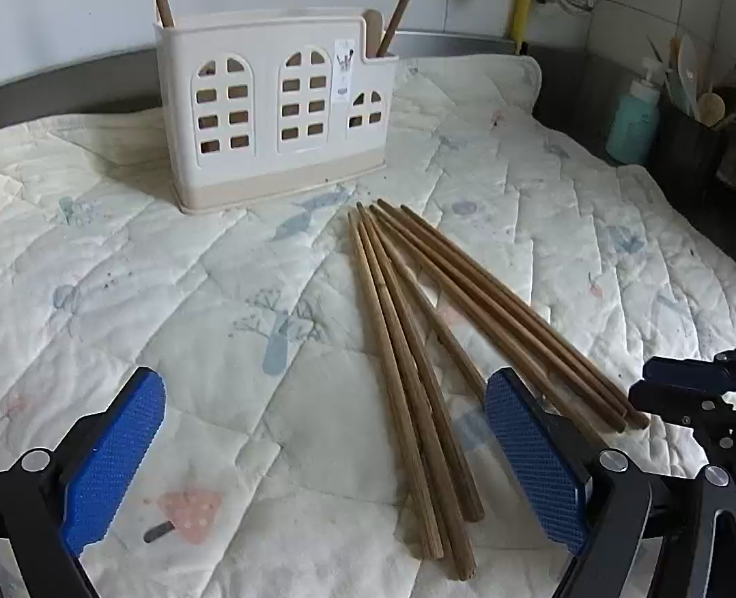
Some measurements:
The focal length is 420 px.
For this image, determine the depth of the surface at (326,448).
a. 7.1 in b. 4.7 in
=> a.
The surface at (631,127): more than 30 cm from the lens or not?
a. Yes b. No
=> a.
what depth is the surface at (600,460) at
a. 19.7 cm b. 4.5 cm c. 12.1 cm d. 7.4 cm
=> d.
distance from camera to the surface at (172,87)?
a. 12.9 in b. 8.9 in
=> b.
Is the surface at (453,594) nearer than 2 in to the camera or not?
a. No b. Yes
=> a.
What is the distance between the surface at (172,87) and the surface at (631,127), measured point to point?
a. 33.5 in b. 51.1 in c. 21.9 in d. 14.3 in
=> c.
